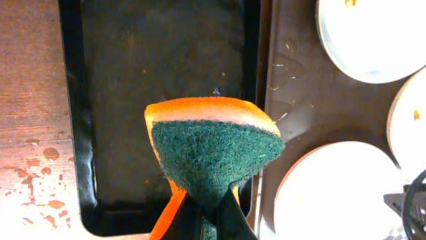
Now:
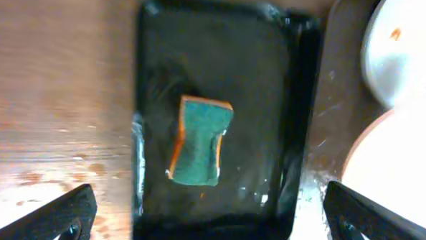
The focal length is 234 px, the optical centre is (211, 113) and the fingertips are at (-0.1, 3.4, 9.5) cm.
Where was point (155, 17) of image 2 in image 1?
out of view
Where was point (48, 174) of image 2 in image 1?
[2, 160]
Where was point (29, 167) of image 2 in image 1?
out of view
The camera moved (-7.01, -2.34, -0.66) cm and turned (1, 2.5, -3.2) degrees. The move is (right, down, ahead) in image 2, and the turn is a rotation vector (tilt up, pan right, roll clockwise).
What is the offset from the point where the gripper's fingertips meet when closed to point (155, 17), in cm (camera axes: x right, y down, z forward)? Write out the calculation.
Same point in image 1: out of view, so can't triangulate
Depth by eye ~ 24.6 cm
Right of the camera = (x - centre x) * depth / focal length = (155 - 211) * 24.6 / 234 = -5.9 cm
Down from the camera = (y - centre y) * depth / focal length = (17 - 113) * 24.6 / 234 = -10.1 cm
From the fingertips = (right, down, depth) - fingertips = (-5.9, -10.1, 24.6) - (-0.1, 3.4, 9.5) = (-5.8, -13.5, 15.1) cm
Between the fingers? no
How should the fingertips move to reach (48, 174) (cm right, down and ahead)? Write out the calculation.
Same point in image 1: (2, 160)
Lens distortion: small
Corrected for the turn = (2, 160) rotated by (-1, -2.5, 3.2) degrees = (-20, 154)
Disparity in x = -20 - 48 = -68 px
Pixels from centre = -20 - 211 = -231 px
Depth = (focal length * move right - pixels from centre * move ahead) / disparity = (234 * (-7.01) - (-231) * (-0.66)) / (-68) = (-1640.34 - 152.46) / (-68) = -1792.8 / (-68) = 26.4 cm
Right of the camera ~ -18.7 cm
Down from the camera ~ 6.9 cm
From the fingertips = (right, down, depth) - fingertips = (-18.7, 6.9, 26.4) - (-0.1, 3.4, 9.5) = (-18.6, 3.5, 16.9) cm
Between the fingers? no
